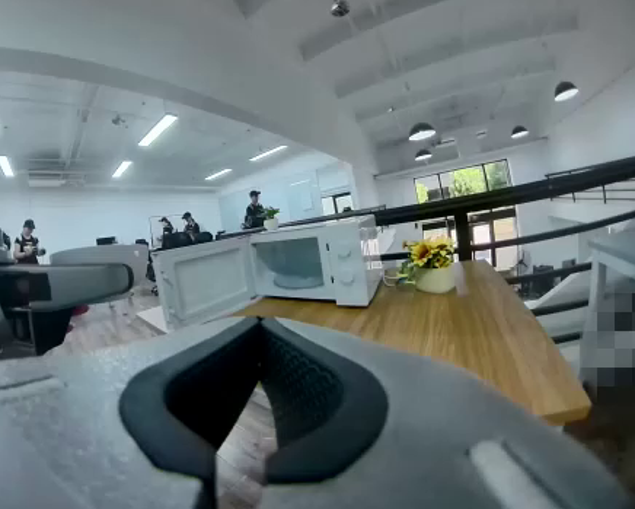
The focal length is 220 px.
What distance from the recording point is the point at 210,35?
1.252 metres

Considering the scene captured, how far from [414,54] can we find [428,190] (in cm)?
347.9

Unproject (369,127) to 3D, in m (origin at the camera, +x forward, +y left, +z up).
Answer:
(5.227, -1.478, 3.222)

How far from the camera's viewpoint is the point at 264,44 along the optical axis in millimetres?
1952

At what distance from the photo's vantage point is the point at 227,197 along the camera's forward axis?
542.0 centimetres

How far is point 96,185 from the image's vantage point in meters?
3.402

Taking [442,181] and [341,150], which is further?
[442,181]

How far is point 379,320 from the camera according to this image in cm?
58.7

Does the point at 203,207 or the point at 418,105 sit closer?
the point at 418,105

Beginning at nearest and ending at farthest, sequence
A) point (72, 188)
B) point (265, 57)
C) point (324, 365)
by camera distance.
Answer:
point (324, 365), point (265, 57), point (72, 188)

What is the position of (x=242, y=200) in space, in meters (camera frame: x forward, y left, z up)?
(5.233, 1.884, 1.350)

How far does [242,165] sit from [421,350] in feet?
19.466

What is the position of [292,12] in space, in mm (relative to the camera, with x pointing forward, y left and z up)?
(1805, 138, 3047)

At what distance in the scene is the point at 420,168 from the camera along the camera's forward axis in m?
5.685

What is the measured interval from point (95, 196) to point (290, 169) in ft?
16.526

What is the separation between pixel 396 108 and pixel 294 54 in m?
2.841

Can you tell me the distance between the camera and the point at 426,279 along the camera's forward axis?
677 millimetres

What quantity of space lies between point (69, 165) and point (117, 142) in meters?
1.634

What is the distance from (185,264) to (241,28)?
2.771 meters

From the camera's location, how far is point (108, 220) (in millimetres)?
3718

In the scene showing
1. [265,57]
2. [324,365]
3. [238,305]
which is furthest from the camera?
[265,57]

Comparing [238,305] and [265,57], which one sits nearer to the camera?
[238,305]

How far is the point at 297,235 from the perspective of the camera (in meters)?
0.724
